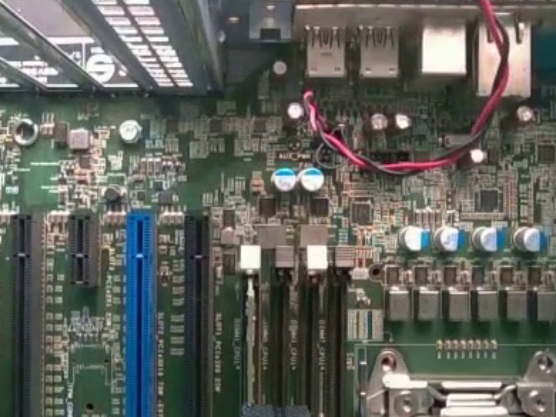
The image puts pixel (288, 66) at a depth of 19.9 centimeters.
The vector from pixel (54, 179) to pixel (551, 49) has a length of 18.0 centimeters.
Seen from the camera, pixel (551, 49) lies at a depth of 19.7 centimeters.
